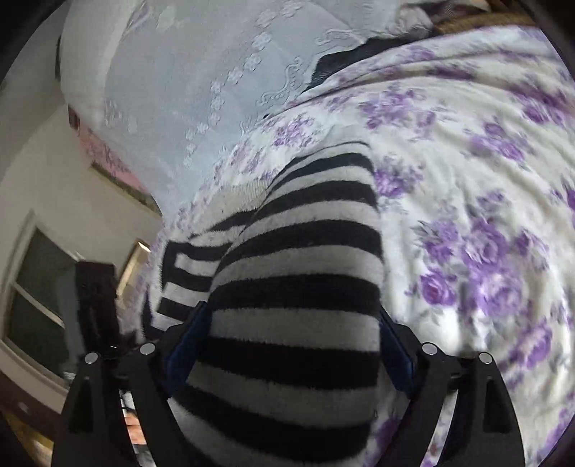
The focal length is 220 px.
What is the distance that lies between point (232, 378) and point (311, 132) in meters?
0.292

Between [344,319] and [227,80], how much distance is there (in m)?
0.612

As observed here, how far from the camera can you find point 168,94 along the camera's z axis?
48.5 centimetres

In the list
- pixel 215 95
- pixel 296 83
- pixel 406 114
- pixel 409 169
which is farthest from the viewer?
pixel 215 95

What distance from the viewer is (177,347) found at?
77 millimetres

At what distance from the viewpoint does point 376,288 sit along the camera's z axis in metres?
0.088

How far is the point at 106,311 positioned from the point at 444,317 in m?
0.251

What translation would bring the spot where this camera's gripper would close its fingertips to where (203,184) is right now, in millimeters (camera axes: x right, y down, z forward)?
(-297, -240, 574)

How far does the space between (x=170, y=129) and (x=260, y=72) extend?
39.9 cm

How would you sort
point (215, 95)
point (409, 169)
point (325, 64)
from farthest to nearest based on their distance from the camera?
point (215, 95)
point (325, 64)
point (409, 169)

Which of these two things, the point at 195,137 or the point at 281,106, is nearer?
the point at 281,106

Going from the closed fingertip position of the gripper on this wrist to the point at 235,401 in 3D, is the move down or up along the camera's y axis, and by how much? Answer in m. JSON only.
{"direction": "down", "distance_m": 0.030}

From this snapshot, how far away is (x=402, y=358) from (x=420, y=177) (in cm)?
11.3

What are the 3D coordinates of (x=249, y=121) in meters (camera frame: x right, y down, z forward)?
(-0.115, -0.353, 0.561)

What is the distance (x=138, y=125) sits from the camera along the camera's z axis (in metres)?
0.602

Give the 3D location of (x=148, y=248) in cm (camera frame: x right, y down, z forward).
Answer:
(-104.1, 3.1, 139.4)

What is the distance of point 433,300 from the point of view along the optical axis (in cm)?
8.6

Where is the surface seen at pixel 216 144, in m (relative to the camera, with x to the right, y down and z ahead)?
(-0.243, -0.330, 0.656)

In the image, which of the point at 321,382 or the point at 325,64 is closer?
the point at 321,382

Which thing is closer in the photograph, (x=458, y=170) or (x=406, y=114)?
(x=458, y=170)

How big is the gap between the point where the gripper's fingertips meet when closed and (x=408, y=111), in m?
0.196

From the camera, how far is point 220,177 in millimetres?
532

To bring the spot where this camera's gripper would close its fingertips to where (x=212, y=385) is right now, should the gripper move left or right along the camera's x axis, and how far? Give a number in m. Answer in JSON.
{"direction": "left", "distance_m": 0.037}

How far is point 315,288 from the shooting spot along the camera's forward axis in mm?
87

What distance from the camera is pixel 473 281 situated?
0.241 ft

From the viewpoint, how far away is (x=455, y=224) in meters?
0.094

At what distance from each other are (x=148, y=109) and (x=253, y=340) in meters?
0.821
